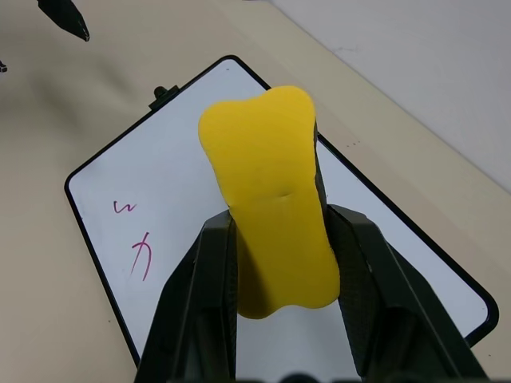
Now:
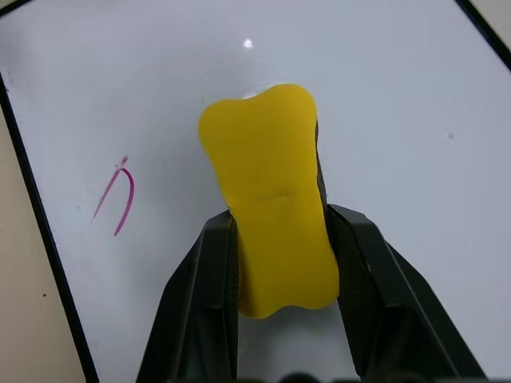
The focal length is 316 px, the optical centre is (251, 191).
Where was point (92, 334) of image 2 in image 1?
[136, 335]
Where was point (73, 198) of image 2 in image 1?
[118, 260]
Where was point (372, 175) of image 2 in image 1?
hidden
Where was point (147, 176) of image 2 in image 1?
[157, 240]
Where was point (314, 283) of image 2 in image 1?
moved
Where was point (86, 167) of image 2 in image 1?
[124, 242]
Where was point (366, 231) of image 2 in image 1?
on the gripper
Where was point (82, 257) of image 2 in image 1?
[127, 292]
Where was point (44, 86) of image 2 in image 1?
[97, 202]
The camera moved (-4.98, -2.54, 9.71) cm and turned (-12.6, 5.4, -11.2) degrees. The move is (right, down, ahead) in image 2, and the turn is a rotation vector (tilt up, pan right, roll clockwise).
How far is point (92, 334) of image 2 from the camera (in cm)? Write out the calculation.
Match in image 1: (136, 335)
Lens distortion: small
Corrected for the turn = (136, 335) rotated by (12.6, -5.4, 11.2) degrees = (91, 236)
Parallax in y = 236 - 334 = -98 px
Pixels from centre = 236 - 191 = 45 px
Depth = (focal length · move down - pixels from centre · move ahead) / parallax = (316 · (-2.54) - 45 · 9.71) / (-98) = (-802.64 - 436.95) / (-98) = -1239.59 / (-98) = 12.6 cm
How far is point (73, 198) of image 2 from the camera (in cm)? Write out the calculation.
Match in image 1: (118, 260)
Lens distortion: small
Corrected for the turn = (118, 260) rotated by (12.6, -5.4, 11.2) degrees = (79, 161)
Parallax in y = 161 - 198 = -37 px
Pixels from centre = 161 - 191 = -30 px
Depth = (focal length · move down - pixels from centre · move ahead) / parallax = (316 · (-2.54) - (-30) · 9.71) / (-37) = (-802.64 - (-291.3)) / (-37) = -511.34 / (-37) = 13.8 cm
